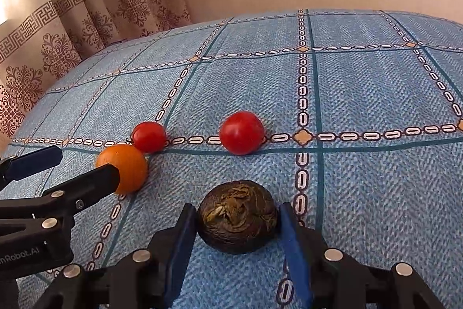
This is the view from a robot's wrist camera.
The width across the dark brown wrinkled round fruit at (238, 211) works out to 3.7 cm.
Looking through the camera, the dark brown wrinkled round fruit at (238, 211) is about 10.8 cm away.
